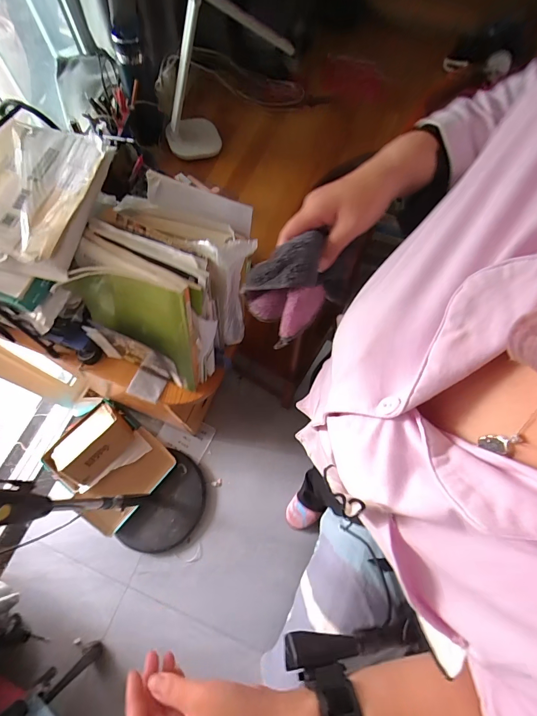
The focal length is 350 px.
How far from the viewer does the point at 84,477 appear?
1.278 metres

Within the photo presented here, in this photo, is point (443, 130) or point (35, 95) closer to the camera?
point (443, 130)

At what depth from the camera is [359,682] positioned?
326mm

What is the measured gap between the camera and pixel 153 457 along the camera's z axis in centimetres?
141.6

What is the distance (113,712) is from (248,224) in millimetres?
1675

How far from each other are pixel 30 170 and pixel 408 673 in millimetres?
780

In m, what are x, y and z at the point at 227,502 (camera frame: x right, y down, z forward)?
(-0.163, 0.570, 1.390)

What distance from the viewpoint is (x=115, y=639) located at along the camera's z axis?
4.061ft

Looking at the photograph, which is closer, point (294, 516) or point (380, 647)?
point (380, 647)

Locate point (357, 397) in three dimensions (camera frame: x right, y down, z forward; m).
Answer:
(0.067, 0.029, 0.264)

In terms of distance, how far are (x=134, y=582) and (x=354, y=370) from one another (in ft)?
4.742

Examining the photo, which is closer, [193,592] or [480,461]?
[480,461]

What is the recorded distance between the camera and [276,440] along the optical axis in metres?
1.543

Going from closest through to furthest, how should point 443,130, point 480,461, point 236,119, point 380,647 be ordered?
1. point 480,461
2. point 443,130
3. point 380,647
4. point 236,119

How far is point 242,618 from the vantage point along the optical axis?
126.7cm

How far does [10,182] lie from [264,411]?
3.896 ft

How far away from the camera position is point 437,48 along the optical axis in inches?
38.99

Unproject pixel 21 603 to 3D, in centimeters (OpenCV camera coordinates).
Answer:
(-88.2, 87.9, 125.8)

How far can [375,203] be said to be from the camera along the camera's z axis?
33.9 centimetres

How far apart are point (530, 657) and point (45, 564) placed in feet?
5.277

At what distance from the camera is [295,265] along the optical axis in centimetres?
34.3

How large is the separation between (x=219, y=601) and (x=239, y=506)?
0.329 meters

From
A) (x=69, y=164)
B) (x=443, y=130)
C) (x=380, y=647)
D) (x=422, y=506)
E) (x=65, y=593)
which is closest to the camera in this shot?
(x=422, y=506)
